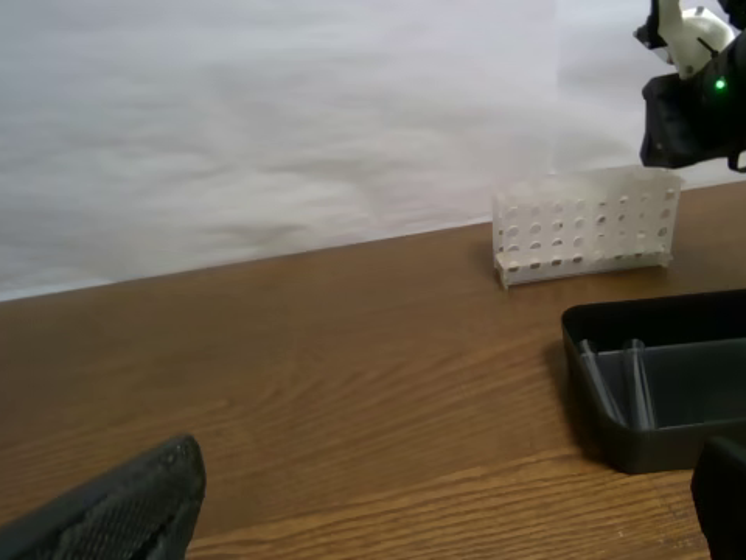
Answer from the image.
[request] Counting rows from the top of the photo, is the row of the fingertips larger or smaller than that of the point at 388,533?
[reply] Smaller.
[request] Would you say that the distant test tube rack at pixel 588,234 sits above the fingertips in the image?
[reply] Yes.
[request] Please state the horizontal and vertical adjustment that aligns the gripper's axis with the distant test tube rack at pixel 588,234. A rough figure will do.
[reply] 5 in right / 4 in down.
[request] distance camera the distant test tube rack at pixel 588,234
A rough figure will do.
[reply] Approximately 19 in.
